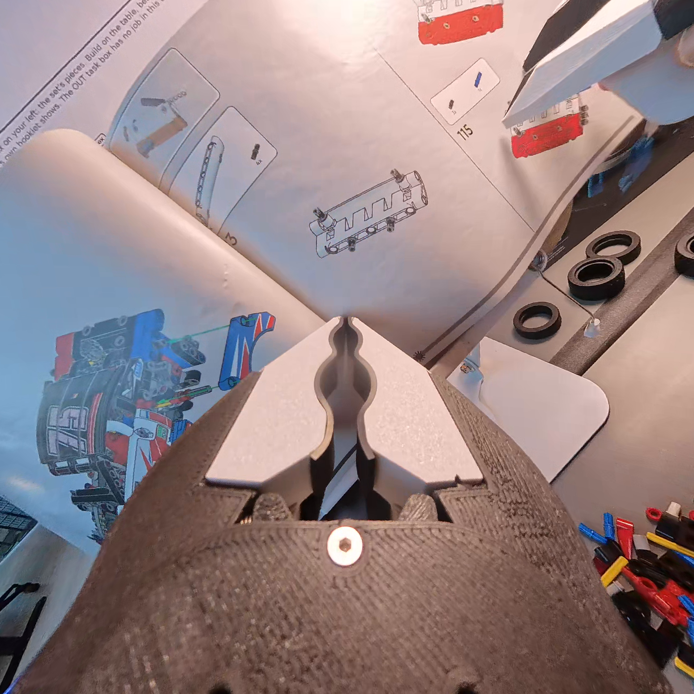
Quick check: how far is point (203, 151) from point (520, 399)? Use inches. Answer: 12.3
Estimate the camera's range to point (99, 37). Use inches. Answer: 5.7
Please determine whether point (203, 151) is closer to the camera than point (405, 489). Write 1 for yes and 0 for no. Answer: 0
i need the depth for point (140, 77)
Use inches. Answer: 5.2
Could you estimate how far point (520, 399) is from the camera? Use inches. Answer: 11.1
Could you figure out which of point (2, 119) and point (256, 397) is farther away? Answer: point (2, 119)
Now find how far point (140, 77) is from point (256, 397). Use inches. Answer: 6.3
